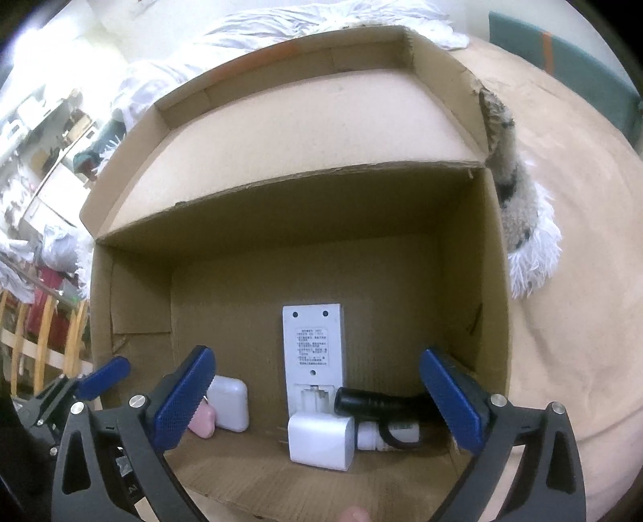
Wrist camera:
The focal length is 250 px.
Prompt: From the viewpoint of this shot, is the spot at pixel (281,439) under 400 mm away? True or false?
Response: True.

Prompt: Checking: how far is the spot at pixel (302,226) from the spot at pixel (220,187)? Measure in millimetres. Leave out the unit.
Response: 65

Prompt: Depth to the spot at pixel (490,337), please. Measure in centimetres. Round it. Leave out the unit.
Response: 9

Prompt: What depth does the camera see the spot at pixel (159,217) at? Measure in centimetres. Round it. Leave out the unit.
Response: 13

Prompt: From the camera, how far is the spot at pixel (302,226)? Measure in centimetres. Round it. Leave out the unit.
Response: 16

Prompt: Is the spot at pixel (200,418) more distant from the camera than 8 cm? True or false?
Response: True.

